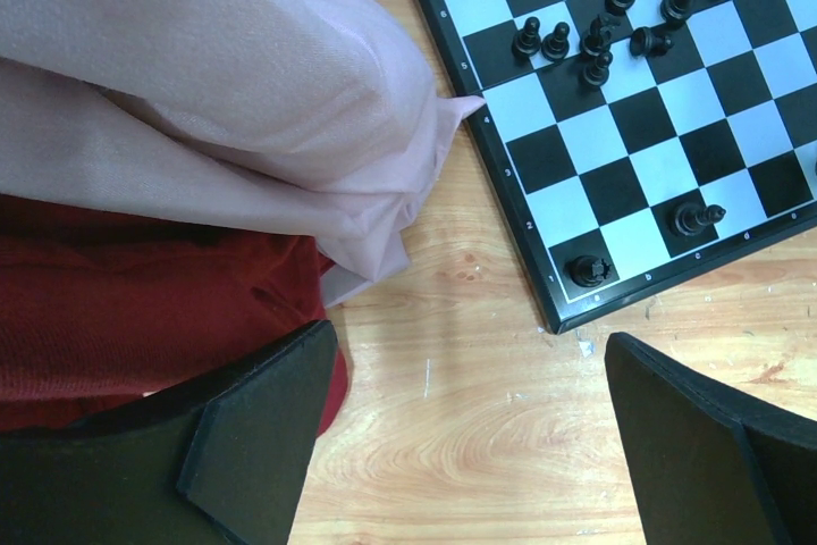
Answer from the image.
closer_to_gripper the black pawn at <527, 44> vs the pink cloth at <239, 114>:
the pink cloth
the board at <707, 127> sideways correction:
right: 13.4 centimeters
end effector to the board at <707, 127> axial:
16.8 centimeters
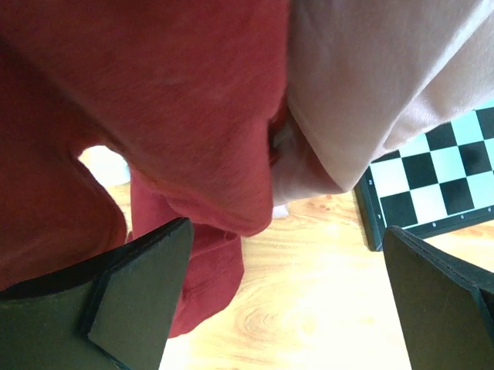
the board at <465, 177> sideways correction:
right: 17.1 centimeters
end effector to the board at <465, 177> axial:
13.6 centimeters
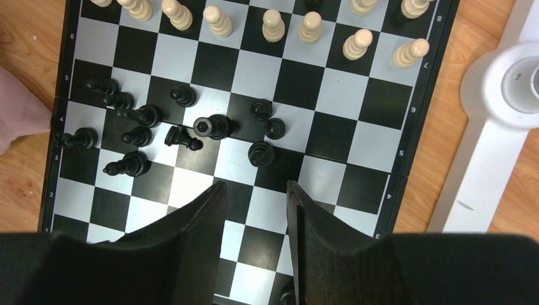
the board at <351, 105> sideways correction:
right: 6.6 centimeters
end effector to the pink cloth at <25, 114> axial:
7.3 centimeters
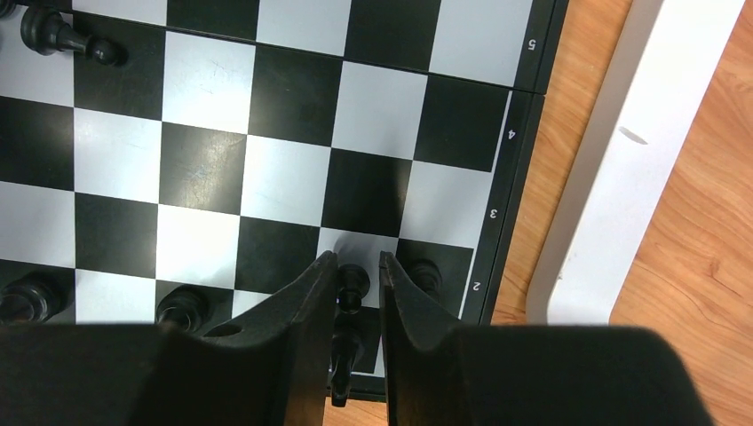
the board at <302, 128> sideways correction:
left: 2.1 centimeters
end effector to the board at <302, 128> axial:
3.5 centimeters
